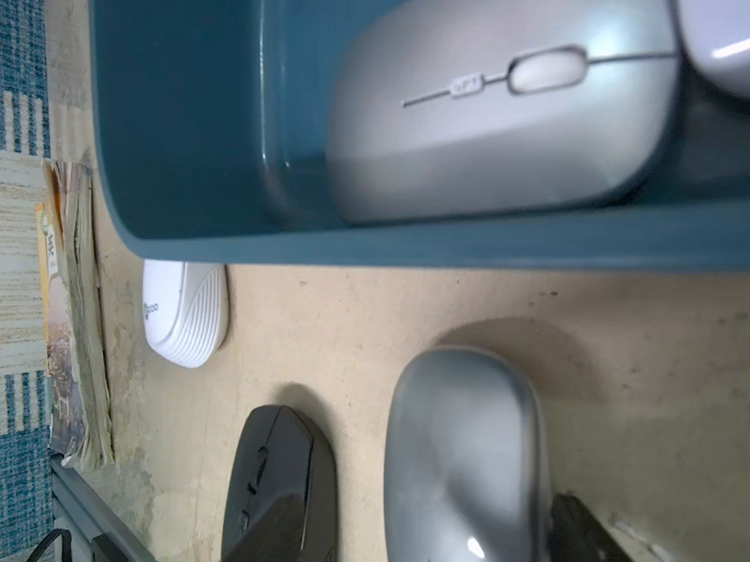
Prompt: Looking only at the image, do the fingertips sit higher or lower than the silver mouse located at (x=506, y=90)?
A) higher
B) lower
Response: B

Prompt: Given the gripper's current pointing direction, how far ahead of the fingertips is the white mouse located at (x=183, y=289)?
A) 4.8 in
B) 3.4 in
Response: A

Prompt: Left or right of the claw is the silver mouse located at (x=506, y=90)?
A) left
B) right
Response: B

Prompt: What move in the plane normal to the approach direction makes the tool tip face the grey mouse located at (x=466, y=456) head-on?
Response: right by 0.4 in, then up by 0.4 in

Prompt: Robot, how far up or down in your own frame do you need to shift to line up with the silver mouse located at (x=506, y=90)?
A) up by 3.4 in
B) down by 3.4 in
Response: A

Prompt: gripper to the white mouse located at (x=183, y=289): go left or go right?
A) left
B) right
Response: A

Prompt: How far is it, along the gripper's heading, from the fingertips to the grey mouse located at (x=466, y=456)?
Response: 0.4 in

